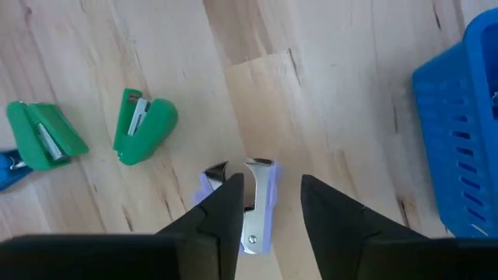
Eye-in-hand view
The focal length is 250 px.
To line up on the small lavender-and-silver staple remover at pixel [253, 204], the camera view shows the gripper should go down.
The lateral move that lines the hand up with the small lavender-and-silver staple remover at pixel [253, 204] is 0.3 inches to the left.
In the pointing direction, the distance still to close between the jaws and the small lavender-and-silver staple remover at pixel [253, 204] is 1.0 inches.
